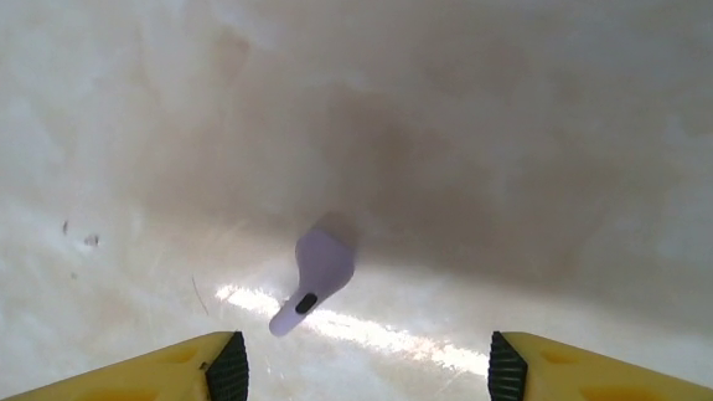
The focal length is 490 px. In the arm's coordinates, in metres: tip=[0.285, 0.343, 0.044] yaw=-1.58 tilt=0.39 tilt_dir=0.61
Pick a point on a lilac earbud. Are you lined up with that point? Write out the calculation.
Lilac earbud: pixel (325, 260)
Spot straight below the gripper: (399, 289)
Offset right in the picture ~ -0.019 m
Offset up in the picture ~ 0.007 m
Picture right, in the arm's axes = (cos(yaw), sin(yaw)) = (cos(-1.58), sin(-1.58)) = (-0.009, -1.000)
Picture up, in the arm's axes = (-sin(yaw), cos(yaw)) = (1.000, -0.009)
Move = offset right * picture right + offset up * picture up = -0.019 * (-0.009, -1.000) + 0.007 * (1.000, -0.009) = (0.007, 0.019) m
New position = tip + move = (0.285, 0.343) + (0.007, 0.019) = (0.292, 0.362) m
Distance to move = sqrt(0.007**2 + 0.019**2) = 0.02025 m
Lined up (within 0.02 m)? 0.02025 >= 0.02, so no
